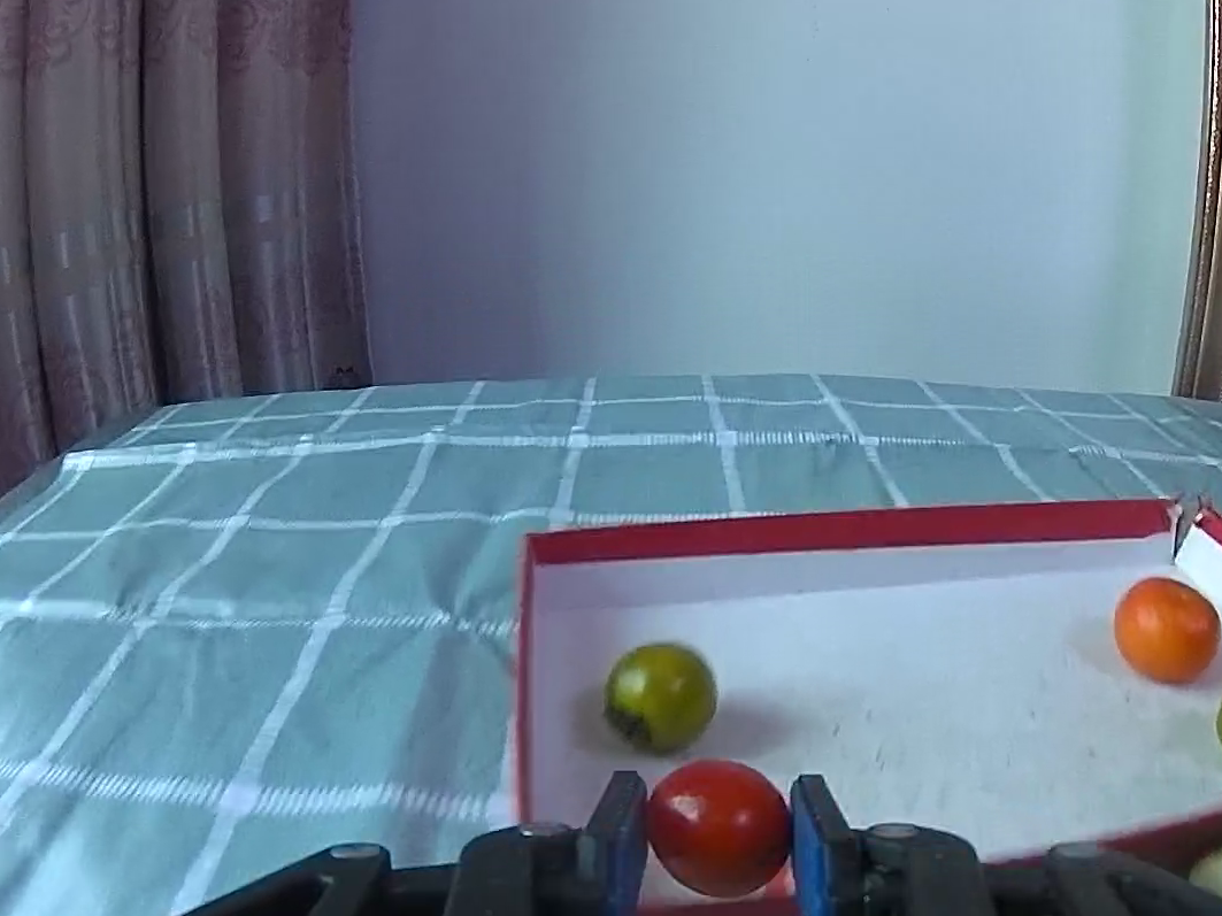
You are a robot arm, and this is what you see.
Estimate the green tomato at (662,697)'s real width, not how big it looks in the image. (Unit: metres)
Answer:
0.034
How far off is the orange mandarin at (1168,630) from whoever took this picture? (Unit: metres)
Answer:
0.292
How far from the camera would you say the red box at (863,530) is? (Unit: metres)
Answer:
0.353
What's the camera's distance to the red cherry tomato at (720,829)? (Unit: metres)
Answer:
0.136
Is it the green tomato at (662,697) or the counter at (174,605) that's closer to the camera?
Answer:
green tomato
